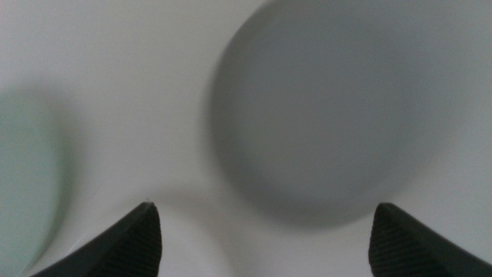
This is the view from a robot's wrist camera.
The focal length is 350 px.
### The grey bowl at pixel (330,115) — how far ahead of the fingertips along the approach axis, in centimetres? Leave out the unit.
16

### The mint green bowl at pixel (22,169) — how far ahead of the fingertips along the approach axis, in centimetres? Leave out the unit.
22

### What direction, left or right, puts the gripper in line with the grey bowl at pixel (330,115)?
right

### For alignment with the mint green bowl at pixel (22,169), is a left correction of the hand required? (yes/no)
yes

